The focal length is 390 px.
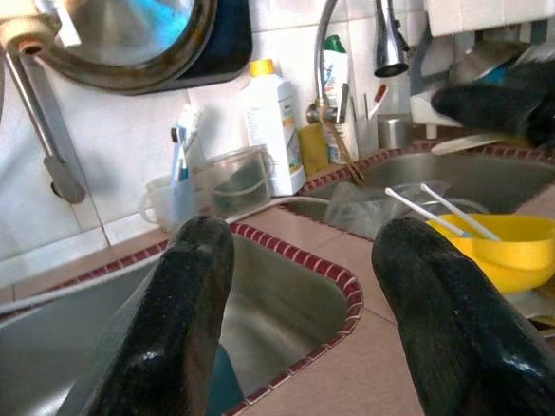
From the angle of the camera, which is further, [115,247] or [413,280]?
[115,247]

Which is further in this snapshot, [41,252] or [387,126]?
[387,126]

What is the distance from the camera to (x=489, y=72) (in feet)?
2.583

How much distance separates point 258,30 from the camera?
0.690 meters

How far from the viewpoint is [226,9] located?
58.5 cm

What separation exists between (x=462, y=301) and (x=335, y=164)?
755 mm

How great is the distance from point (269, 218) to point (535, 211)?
14.09 inches

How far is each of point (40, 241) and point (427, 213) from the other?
523 millimetres

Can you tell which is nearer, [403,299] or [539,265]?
[403,299]

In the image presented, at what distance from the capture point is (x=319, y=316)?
18.51 inches

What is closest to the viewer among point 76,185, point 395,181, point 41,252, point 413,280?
point 413,280

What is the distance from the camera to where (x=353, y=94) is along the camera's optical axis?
32.45 inches

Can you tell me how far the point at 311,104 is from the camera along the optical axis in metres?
0.785

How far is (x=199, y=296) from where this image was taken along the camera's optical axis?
0.218 ft

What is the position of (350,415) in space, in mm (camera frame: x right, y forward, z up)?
(49, 256, -140)

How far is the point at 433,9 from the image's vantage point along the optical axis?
746 millimetres

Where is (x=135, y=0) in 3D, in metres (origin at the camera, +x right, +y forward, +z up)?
(-0.183, 0.486, 0.267)

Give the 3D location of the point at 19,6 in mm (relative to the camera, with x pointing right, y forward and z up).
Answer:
(-220, 322, 172)

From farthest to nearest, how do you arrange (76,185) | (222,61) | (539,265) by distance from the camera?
(222,61)
(76,185)
(539,265)

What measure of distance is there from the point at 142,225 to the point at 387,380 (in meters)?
0.473

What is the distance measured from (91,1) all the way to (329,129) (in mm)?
467

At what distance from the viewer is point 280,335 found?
55.2cm

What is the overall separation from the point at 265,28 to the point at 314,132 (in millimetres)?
215
